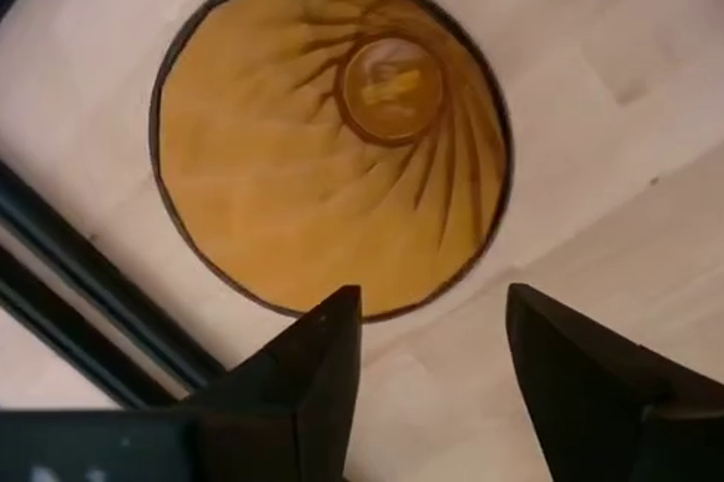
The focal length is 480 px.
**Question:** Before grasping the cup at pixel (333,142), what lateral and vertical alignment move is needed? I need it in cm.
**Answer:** 4.3 cm to the left and 0.9 cm up.

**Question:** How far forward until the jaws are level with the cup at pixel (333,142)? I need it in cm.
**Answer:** About 14.6 cm.

